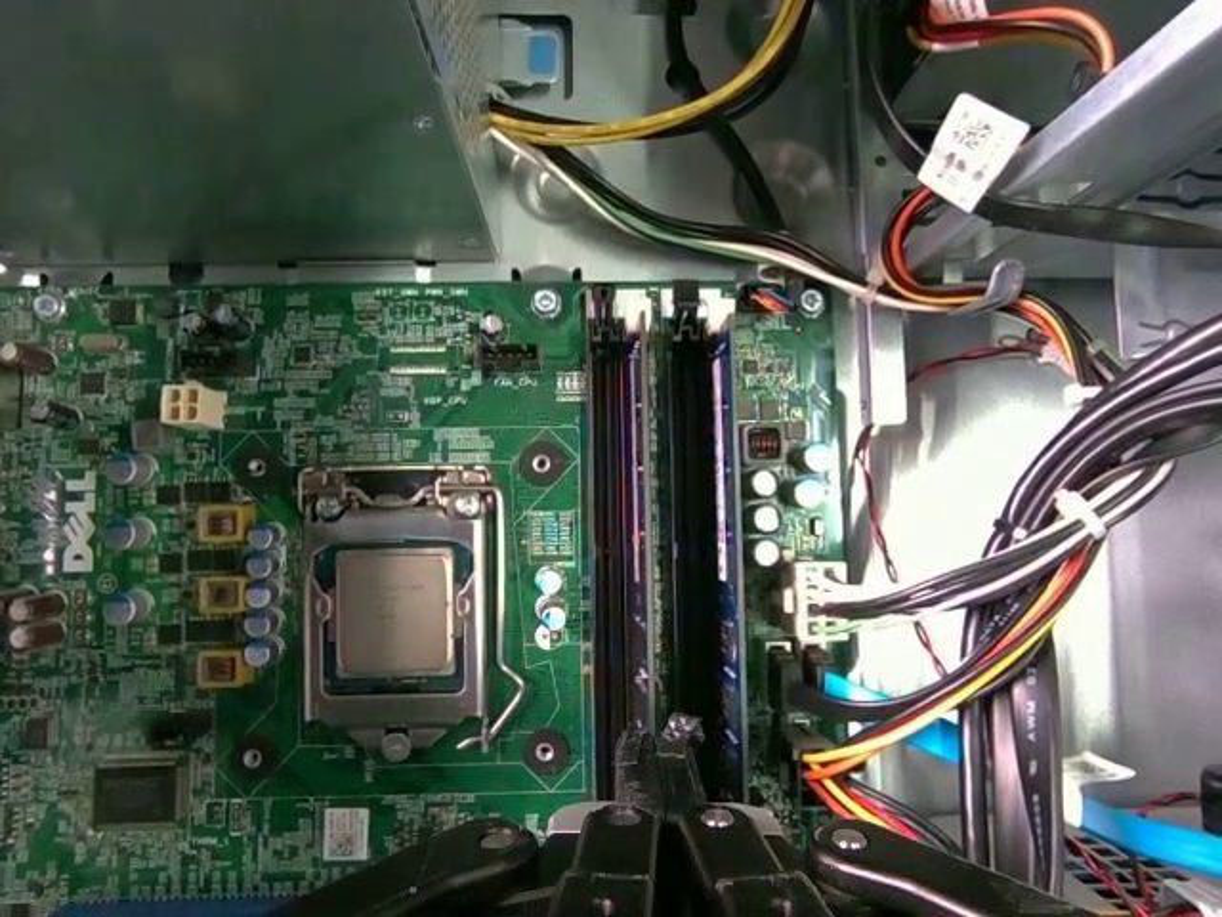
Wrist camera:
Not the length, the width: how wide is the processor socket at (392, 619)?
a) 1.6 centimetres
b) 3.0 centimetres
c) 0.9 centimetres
b
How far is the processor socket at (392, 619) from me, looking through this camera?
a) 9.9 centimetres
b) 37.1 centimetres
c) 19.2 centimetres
c
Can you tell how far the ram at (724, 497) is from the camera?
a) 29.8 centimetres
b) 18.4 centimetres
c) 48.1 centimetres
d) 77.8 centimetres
b
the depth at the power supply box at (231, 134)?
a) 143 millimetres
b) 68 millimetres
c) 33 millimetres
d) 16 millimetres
a
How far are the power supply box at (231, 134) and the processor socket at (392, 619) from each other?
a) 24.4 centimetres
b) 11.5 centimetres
b
